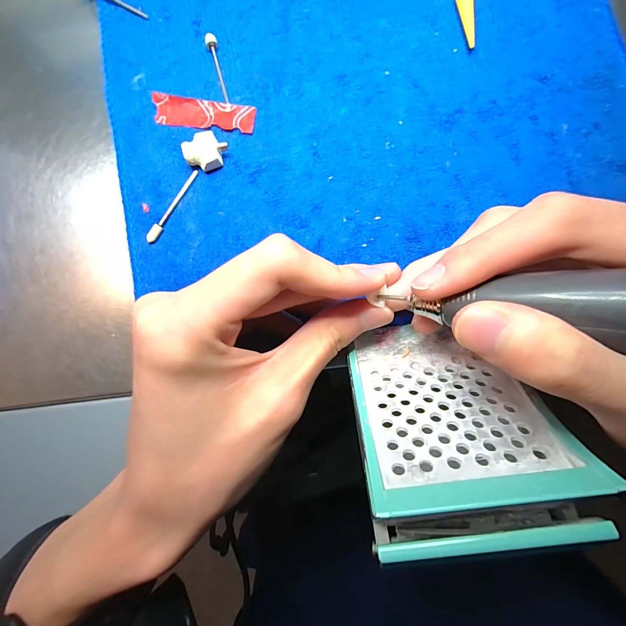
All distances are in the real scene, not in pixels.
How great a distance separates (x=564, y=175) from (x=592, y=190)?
0.01m

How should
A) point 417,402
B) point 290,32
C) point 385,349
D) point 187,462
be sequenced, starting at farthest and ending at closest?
point 290,32 → point 385,349 → point 417,402 → point 187,462

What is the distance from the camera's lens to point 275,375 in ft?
0.43

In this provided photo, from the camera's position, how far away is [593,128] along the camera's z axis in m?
0.17

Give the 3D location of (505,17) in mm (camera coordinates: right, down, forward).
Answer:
(105, -161, 177)

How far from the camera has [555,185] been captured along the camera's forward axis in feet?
0.55

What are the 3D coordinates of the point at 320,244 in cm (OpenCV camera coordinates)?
(0.4, -3.7, 17.7)

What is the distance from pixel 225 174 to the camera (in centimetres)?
18.5

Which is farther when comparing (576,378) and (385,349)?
(385,349)

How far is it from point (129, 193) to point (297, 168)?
97 millimetres

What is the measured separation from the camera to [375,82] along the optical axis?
0.18 metres

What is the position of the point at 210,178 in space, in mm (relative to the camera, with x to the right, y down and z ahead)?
(-58, -76, 185)

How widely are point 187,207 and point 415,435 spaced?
16.7cm

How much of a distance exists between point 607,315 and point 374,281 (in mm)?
70

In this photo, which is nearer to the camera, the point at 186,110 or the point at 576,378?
the point at 576,378

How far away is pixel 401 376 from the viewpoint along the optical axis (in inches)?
6.14

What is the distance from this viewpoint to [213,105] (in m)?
0.19

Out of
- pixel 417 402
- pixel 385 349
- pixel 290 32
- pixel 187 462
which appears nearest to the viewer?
pixel 187 462

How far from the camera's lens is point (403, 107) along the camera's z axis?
0.587 feet

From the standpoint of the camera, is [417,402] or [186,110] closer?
[417,402]

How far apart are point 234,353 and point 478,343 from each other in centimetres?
8.3

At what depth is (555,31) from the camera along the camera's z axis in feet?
0.57

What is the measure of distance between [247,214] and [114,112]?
0.339ft
